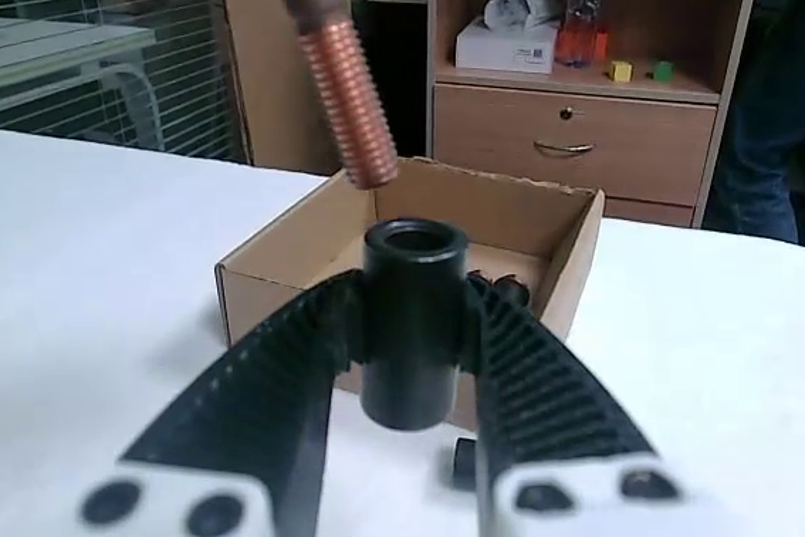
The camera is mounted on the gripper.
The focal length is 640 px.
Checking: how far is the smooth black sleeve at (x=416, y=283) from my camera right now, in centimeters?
12.2 cm.

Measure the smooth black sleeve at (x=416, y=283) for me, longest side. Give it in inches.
1.8 in.

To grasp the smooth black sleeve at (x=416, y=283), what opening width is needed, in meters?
0.020 m.

